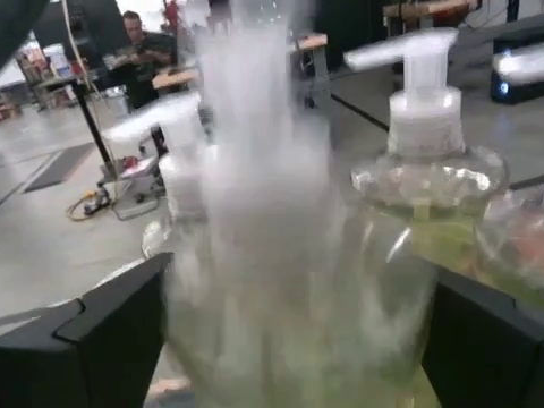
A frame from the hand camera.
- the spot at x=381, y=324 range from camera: 8.5 cm.
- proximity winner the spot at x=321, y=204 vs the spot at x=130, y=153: The spot at x=321, y=204.
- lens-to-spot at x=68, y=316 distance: 6.4 cm.
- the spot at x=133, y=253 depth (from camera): 227.3 cm.
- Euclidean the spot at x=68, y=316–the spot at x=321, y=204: 5.7 cm.
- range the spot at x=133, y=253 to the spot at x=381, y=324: 238.5 cm.
